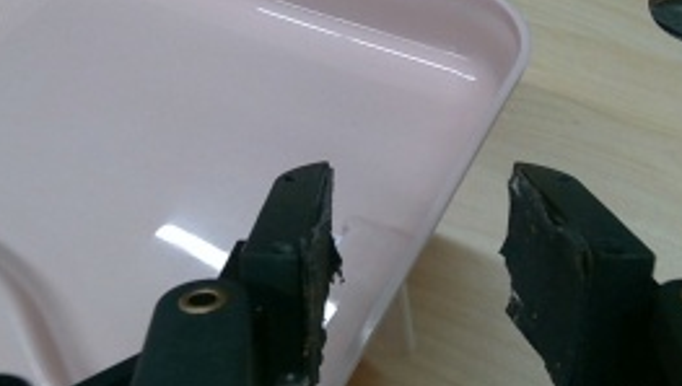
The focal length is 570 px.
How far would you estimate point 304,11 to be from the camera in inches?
7.18

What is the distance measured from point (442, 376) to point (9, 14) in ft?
0.667

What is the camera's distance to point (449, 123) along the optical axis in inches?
6.08

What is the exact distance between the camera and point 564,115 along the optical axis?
242 millimetres

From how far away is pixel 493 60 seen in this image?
0.154 meters

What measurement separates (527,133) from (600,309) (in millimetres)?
182

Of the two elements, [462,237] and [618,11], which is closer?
[462,237]

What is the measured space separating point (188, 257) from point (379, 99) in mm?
68

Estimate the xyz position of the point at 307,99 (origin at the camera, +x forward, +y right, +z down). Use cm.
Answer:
(16.6, -1.0, -2.8)

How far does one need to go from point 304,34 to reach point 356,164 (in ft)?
0.168

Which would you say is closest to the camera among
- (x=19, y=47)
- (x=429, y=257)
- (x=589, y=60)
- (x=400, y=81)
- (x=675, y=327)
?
(x=675, y=327)

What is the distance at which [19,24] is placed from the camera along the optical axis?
20.2cm

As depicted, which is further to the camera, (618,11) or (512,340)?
(618,11)

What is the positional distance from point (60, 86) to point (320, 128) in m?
0.088

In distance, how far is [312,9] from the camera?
18.1 centimetres

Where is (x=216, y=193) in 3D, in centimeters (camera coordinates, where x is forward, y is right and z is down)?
(15.6, -3.4, 0.0)

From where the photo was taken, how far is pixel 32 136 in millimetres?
175

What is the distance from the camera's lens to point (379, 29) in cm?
17.2

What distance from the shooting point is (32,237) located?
0.519 feet

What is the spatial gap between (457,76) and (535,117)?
99 millimetres

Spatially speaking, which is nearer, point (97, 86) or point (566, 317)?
point (566, 317)

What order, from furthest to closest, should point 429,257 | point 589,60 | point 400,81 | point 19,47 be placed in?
point 589,60 > point 429,257 > point 19,47 > point 400,81

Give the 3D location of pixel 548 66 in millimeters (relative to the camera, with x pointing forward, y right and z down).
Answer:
(255, 97, -59)
